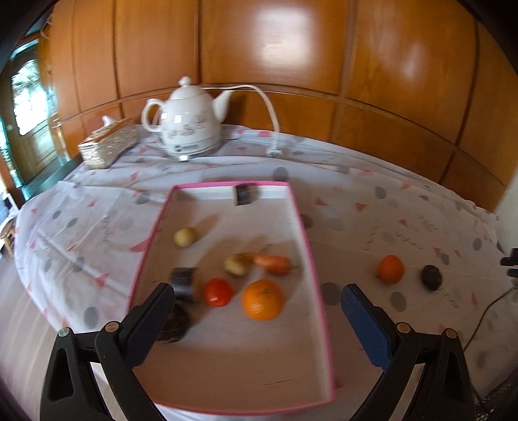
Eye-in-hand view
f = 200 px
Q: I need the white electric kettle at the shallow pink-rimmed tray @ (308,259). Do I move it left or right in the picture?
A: right
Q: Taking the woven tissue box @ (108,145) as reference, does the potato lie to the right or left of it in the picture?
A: right
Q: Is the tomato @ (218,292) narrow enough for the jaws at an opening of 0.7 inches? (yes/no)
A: no
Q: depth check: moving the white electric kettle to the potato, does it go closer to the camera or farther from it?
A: closer
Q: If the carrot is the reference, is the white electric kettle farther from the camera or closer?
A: farther
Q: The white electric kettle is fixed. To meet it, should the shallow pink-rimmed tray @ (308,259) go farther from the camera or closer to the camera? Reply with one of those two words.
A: farther
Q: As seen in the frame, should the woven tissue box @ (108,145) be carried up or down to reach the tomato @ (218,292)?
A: down
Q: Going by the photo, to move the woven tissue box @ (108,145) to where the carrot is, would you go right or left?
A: right
